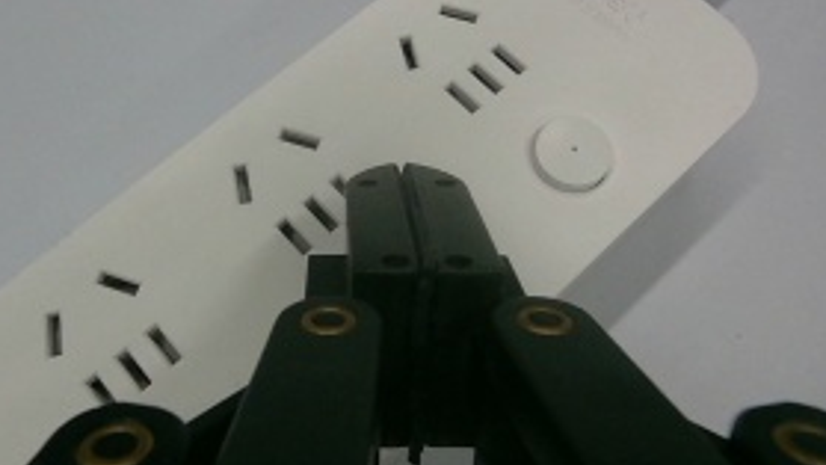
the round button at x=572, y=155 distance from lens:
0.119 m.
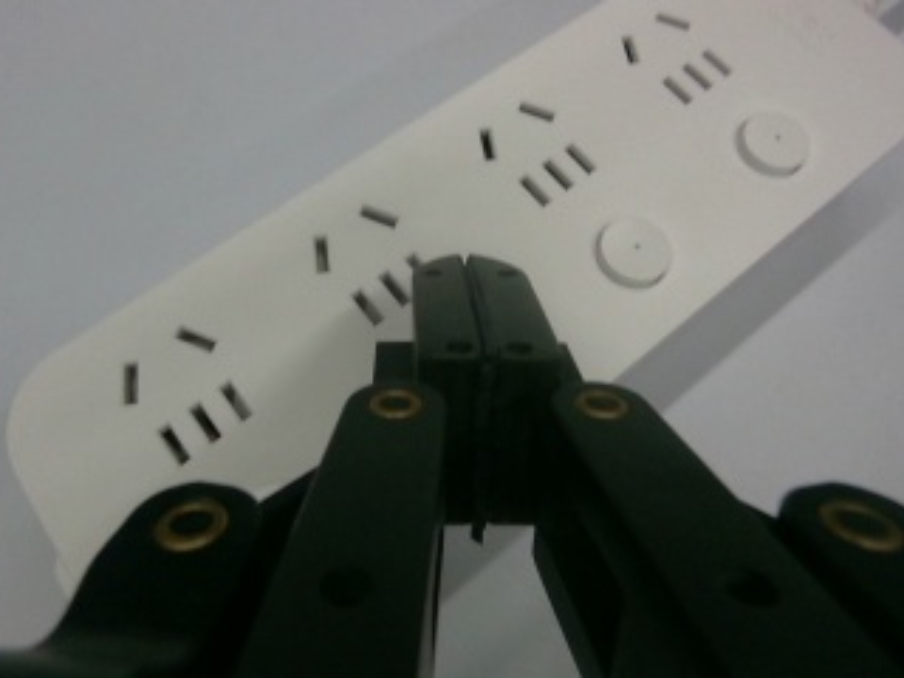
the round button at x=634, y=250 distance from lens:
0.121 m.
